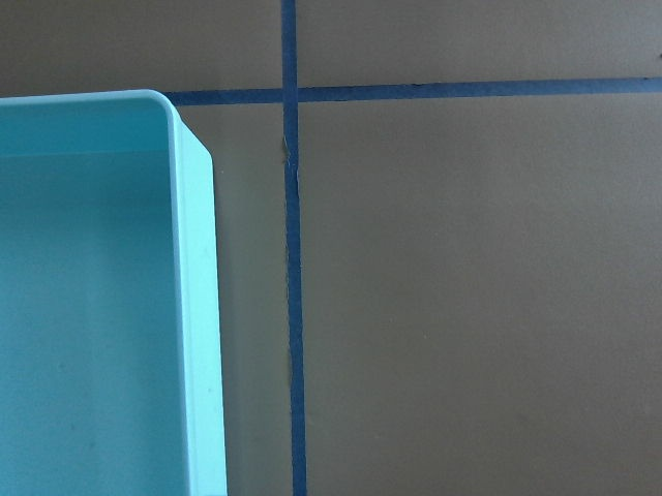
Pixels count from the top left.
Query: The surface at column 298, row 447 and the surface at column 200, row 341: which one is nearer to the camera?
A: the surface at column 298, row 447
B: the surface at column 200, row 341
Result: B
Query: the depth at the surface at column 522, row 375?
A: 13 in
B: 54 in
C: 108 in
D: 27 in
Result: A
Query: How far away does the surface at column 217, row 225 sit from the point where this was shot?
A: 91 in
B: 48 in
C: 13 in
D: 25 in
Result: C
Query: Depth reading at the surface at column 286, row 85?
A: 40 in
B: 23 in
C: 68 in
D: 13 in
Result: D
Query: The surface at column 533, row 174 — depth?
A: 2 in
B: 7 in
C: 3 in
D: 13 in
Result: D
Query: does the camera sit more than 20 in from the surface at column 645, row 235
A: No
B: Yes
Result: A
